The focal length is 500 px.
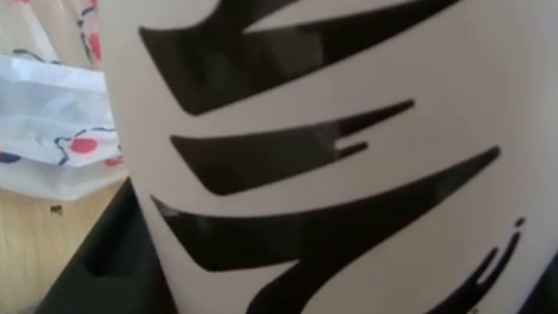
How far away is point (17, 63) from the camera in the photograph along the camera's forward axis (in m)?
0.190

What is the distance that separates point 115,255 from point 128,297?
0.042 feet

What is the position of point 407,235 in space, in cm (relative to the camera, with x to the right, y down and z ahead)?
(1.6, 1.0, 6.1)

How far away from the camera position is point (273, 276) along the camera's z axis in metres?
0.066

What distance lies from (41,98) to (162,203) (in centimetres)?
14.2

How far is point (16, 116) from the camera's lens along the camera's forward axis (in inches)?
6.68

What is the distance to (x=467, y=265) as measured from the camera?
0.214 ft

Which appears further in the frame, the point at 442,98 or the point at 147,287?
the point at 147,287

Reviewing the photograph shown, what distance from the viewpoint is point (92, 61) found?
249 millimetres

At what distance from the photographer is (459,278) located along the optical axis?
66mm

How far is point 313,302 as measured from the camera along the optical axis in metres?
0.068

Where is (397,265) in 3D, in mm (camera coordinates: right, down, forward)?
(15, 14, 64)

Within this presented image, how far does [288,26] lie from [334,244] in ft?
0.090

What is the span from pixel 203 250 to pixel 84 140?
130mm

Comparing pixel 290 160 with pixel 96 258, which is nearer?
pixel 290 160

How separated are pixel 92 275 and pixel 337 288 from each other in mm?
41

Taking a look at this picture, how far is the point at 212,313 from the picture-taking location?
0.076 metres

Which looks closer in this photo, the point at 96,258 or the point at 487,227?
the point at 487,227

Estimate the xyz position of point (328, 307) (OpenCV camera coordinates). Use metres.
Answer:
(0.007, 0.020, 0.068)

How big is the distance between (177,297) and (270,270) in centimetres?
2.4

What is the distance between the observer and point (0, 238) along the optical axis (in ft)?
0.552
